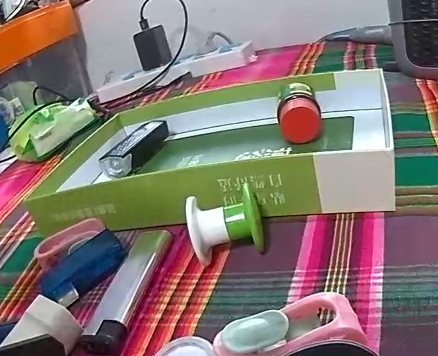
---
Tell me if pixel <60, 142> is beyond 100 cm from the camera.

No.

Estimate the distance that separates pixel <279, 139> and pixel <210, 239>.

Roughly 13.0 cm.

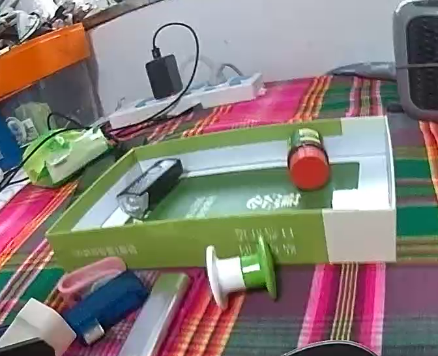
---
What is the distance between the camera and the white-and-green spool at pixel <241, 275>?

Roughly 19.5 cm.

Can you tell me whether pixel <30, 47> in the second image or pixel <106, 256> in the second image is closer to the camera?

Pixel <106, 256> in the second image.

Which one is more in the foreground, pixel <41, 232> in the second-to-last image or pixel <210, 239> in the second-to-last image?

Pixel <210, 239> in the second-to-last image.

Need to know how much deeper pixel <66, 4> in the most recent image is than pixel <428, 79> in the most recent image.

Roughly 34.7 cm.

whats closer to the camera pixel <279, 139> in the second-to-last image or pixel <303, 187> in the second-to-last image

Pixel <303, 187> in the second-to-last image.

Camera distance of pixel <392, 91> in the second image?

Roughly 49.1 cm.

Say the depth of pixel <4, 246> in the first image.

Roughly 30.5 cm.

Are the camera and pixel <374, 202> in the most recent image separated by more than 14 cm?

Yes.

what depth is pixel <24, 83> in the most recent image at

Roughly 65.2 cm.

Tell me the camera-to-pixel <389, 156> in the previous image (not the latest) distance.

Roughly 17.1 cm.

